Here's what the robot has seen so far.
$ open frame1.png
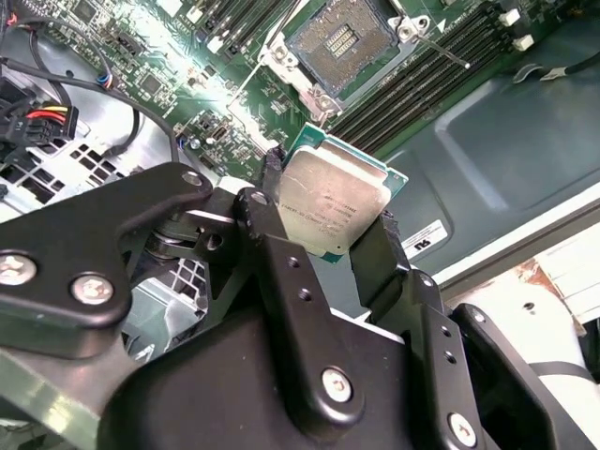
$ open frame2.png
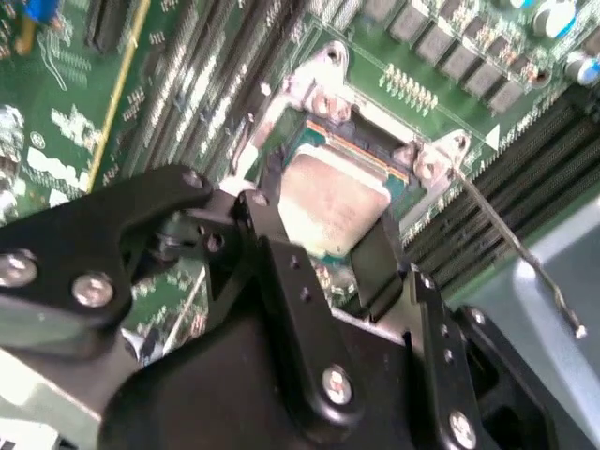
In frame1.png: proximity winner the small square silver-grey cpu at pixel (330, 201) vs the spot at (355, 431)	the spot at (355, 431)
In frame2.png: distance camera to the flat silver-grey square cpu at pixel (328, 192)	14.2 cm
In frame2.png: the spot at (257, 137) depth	14.0 cm
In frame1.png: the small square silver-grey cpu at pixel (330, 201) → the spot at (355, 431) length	9.2 cm
